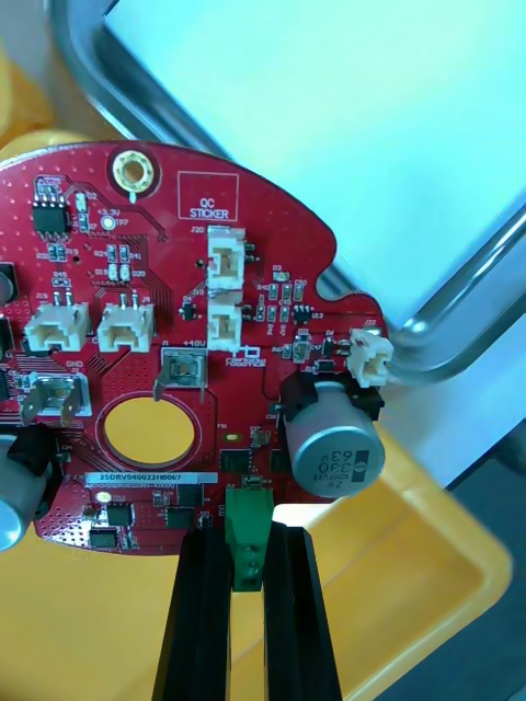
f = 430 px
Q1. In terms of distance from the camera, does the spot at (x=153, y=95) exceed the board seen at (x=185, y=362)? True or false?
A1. true

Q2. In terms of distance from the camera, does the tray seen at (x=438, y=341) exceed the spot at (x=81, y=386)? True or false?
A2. true

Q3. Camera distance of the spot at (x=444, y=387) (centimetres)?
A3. It's about 26.3 centimetres away.

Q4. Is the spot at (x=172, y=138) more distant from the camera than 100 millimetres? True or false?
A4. true

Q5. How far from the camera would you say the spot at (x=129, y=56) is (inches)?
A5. That's 7.7 inches.

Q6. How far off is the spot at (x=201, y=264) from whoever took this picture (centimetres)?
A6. Around 8.0 centimetres.

